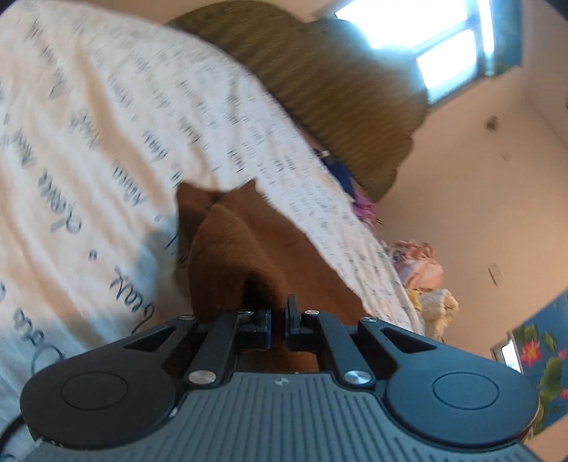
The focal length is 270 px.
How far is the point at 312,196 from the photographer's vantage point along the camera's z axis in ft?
1.804

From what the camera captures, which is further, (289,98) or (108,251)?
(289,98)

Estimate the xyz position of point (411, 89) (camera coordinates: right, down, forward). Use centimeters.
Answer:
(76.5, -87.8, 123.8)

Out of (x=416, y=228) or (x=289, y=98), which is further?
(x=416, y=228)

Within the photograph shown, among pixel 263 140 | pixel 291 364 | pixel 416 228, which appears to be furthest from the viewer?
pixel 416 228

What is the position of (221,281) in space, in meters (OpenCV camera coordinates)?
(-0.030, 0.022, 0.132)

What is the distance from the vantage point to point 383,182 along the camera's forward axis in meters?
2.076

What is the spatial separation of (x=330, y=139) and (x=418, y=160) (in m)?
1.106

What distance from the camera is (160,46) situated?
294 mm

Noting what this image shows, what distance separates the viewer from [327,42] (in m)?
0.883

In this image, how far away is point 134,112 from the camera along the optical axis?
0.684 feet

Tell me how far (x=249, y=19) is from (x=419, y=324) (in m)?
1.197

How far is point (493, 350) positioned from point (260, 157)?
2.299 meters

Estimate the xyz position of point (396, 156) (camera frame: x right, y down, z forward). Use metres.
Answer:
(0.868, -0.620, 1.802)

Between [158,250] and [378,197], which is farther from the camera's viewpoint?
[378,197]

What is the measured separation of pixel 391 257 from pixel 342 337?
3.978ft

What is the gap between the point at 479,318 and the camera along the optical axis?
1628 millimetres

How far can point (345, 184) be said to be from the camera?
1.139 m

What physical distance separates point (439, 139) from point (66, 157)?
94.64 inches

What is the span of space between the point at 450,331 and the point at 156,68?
7.686ft

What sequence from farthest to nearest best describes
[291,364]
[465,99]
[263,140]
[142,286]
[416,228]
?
[416,228], [465,99], [263,140], [142,286], [291,364]

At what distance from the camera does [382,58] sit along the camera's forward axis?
3.334 feet

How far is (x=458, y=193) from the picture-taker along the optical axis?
193.8 centimetres
